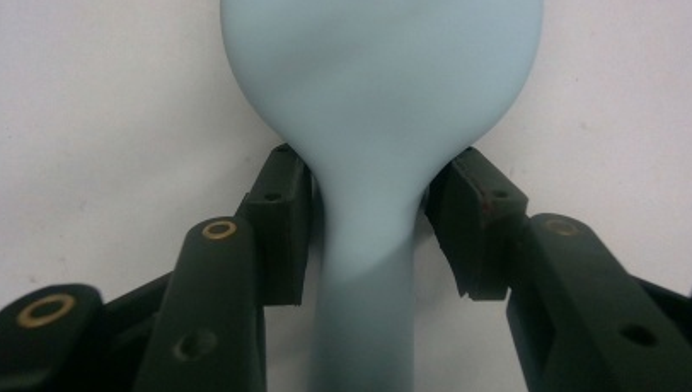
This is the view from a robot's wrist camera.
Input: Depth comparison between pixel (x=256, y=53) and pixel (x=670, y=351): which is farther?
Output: pixel (x=256, y=53)
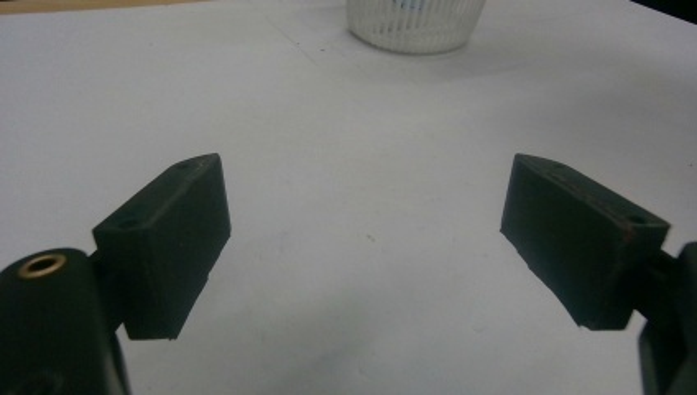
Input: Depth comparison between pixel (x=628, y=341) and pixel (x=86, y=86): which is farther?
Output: pixel (x=86, y=86)
